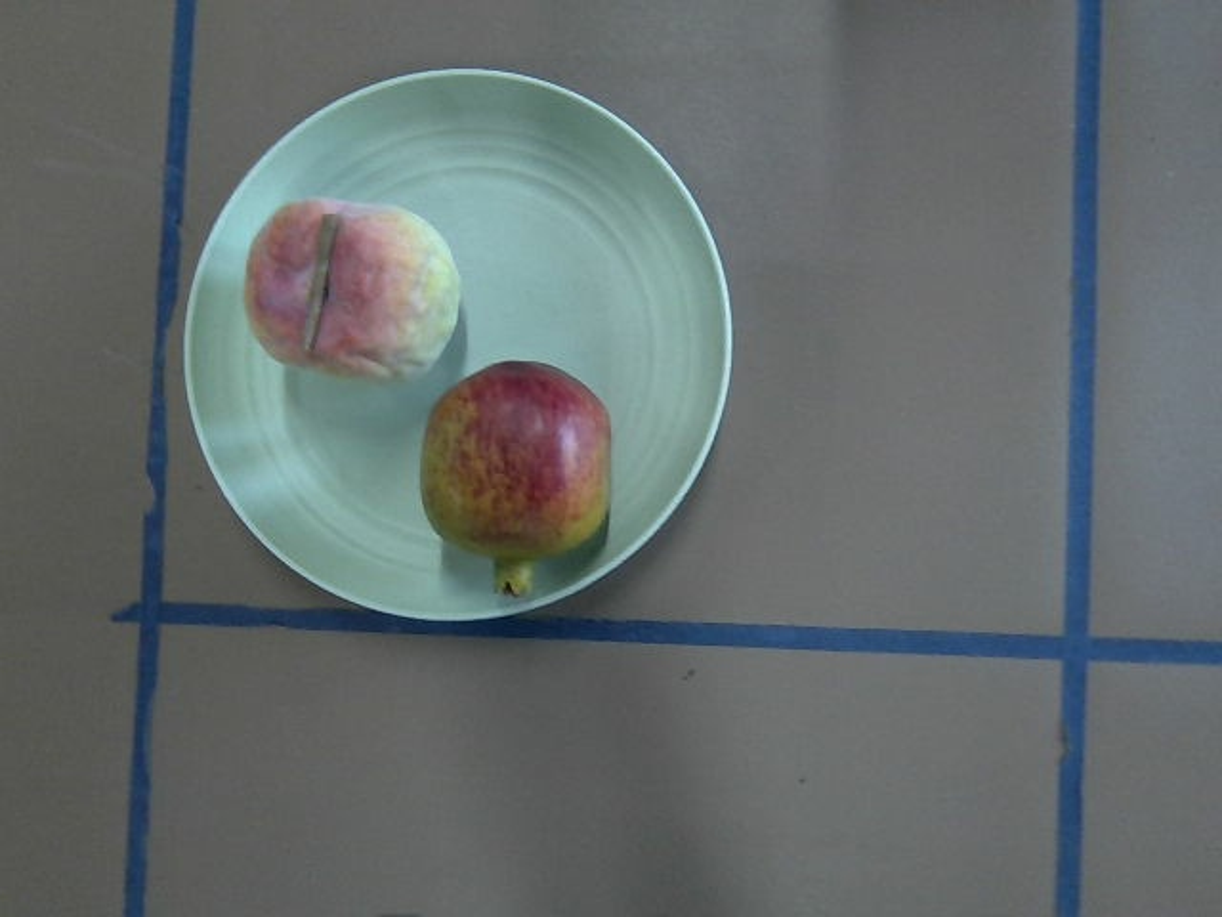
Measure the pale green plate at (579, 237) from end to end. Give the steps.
True size ≈ 22.5 cm
Edge pixels: (458, 71), (458, 618)
Size in pixels = 618 - 71 = 547 px
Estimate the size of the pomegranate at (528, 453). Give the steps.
True size ≈ 7.6 cm
Edge pixels: (444, 538), (590, 392)
Size in pixels = √((590 - 444)² + (538 - 392)²) = 206 px
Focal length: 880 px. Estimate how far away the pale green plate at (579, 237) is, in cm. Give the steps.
Depth = focal length × true size / size in pixels = 880 × 22.5 / 547 = 36.2 cm
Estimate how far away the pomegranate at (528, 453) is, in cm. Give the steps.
Depth = focal length × true size / size in pixels = 880 × 7.6 / 206 = 32.5 cm
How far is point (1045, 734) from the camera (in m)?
0.365
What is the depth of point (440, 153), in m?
0.383
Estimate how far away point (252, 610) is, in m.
0.395
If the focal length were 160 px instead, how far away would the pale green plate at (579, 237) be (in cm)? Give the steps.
Depth = focal length × true size / size in pixels = 160 × 22.5 / 547 = 6.6 cm
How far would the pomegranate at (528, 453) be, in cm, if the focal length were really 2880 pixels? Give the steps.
Depth = focal length × true size / size in pixels = 2880 × 7.6 / 206 = 106.3 cm
